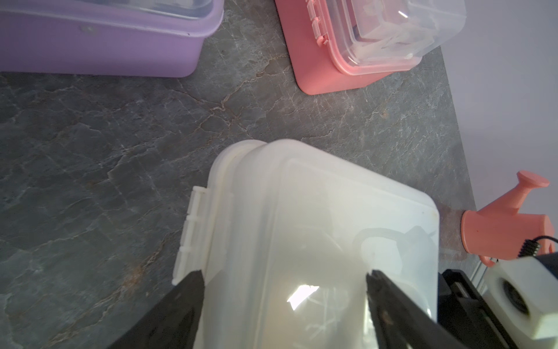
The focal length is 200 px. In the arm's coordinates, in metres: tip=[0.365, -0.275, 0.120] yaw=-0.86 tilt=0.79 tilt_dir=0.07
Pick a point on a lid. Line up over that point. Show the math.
Lid: pixel (382, 34)
Where the gripper would land: (281, 283)
Offset right in the image ≈ 0.104 m
Offset up in the image ≈ 0.173 m
Image right, in the arm's axes = (cos(yaw), sin(yaw)) = (cos(-0.86), sin(-0.86)) = (0.652, -0.758)
Image up, in the arm's axes = (-sin(yaw), cos(yaw)) = (0.758, 0.652)
Move = offset right * image right + offset up * image up = 0.104 * (0.652, -0.758) + 0.173 * (0.758, 0.652) = (0.199, 0.034) m
New position = tip + move = (0.365, -0.275) + (0.199, 0.034) = (0.564, -0.241) m
Length of the move = sqrt(0.199^2 + 0.034^2) = 0.202 m
Lined up before the move (within 0.02 m)? 0.202 >= 0.02, so no
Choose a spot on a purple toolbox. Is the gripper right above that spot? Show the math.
Purple toolbox: pixel (140, 38)
Where the gripper would land: (281, 283)
Offset right in the image ≈ -0.070 m
Offset up in the image ≈ 0.126 m
Image right, in the arm's axes = (cos(yaw), sin(yaw)) = (cos(-0.86), sin(-0.86)) = (0.652, -0.758)
Image up, in the arm's axes = (-sin(yaw), cos(yaw)) = (0.758, 0.652)
Move = offset right * image right + offset up * image up = -0.070 * (0.652, -0.758) + 0.126 * (0.758, 0.652) = (0.050, 0.135) m
New position = tip + move = (0.365, -0.275) + (0.050, 0.135) = (0.415, -0.140) m
Length of the move = sqrt(0.050^2 + 0.135^2) = 0.144 m
Lined up (within 0.02 m)? 0.144 >= 0.02, so no
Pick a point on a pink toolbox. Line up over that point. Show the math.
Pink toolbox: pixel (353, 41)
Where the gripper would land: (281, 283)
Offset right in the image ≈ 0.085 m
Offset up in the image ≈ 0.169 m
Image right, in the arm's axes = (cos(yaw), sin(yaw)) = (cos(-0.86), sin(-0.86)) = (0.652, -0.758)
Image up, in the arm's axes = (-sin(yaw), cos(yaw)) = (0.758, 0.652)
Move = offset right * image right + offset up * image up = 0.085 * (0.652, -0.758) + 0.169 * (0.758, 0.652) = (0.184, 0.046) m
New position = tip + move = (0.365, -0.275) + (0.184, 0.046) = (0.549, -0.229) m
Length of the move = sqrt(0.184^2 + 0.046^2) = 0.190 m
Lined up before the move (within 0.02 m)? 0.190 >= 0.02, so no
